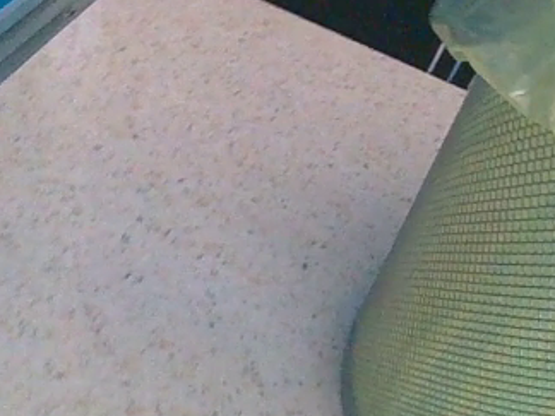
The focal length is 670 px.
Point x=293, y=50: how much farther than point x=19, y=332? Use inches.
8.0

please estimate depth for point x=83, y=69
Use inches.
17.9

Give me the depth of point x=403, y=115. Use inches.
20.1

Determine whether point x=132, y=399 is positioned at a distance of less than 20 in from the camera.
yes

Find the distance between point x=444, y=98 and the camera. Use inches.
21.3

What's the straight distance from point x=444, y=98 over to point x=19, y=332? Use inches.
14.5

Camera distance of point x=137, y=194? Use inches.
15.7

